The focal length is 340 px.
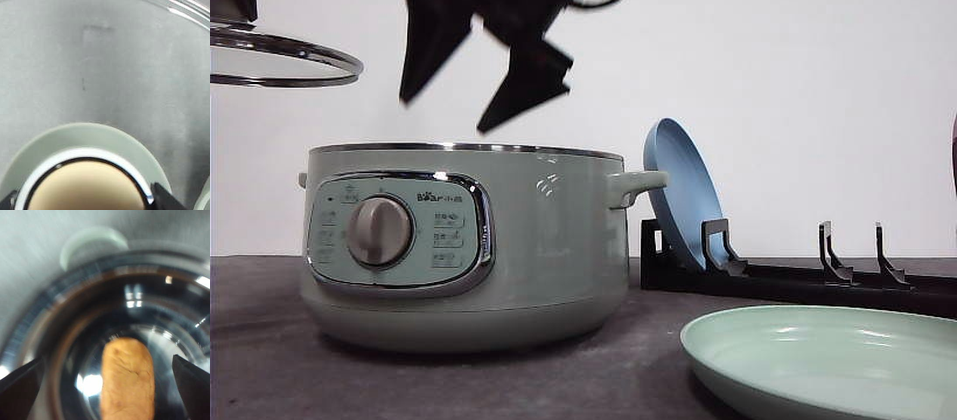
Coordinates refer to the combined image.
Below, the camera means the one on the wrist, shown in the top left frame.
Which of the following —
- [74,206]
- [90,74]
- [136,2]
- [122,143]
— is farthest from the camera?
[136,2]

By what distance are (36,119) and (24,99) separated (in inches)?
1.16

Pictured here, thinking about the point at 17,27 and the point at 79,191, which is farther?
the point at 17,27

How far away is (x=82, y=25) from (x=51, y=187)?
0.363m

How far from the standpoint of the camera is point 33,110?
1.337 ft

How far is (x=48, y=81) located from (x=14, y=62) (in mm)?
49

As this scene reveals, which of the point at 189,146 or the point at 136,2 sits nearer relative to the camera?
the point at 189,146

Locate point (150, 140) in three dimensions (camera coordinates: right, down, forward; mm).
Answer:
(53, 42, 406)

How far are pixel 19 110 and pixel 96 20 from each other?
0.151 m

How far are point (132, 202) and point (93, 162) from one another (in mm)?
16

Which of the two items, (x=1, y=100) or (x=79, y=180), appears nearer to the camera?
(x=79, y=180)

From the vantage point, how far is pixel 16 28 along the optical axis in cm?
43.4

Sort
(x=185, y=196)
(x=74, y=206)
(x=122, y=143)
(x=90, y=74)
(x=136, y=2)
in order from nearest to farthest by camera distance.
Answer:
(x=74, y=206) → (x=122, y=143) → (x=185, y=196) → (x=90, y=74) → (x=136, y=2)

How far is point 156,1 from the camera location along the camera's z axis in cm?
17.6

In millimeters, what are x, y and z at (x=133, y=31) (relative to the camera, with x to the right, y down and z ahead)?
(37, -94, 441)

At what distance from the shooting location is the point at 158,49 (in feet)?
1.435

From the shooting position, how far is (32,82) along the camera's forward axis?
41.6 centimetres

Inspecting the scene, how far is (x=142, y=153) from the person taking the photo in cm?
12.8

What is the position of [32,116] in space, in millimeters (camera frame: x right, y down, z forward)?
(-87, 13, 406)

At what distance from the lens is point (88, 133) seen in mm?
124

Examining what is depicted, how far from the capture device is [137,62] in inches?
16.97

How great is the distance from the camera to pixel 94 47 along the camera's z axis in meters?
0.433

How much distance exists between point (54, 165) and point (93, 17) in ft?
1.204
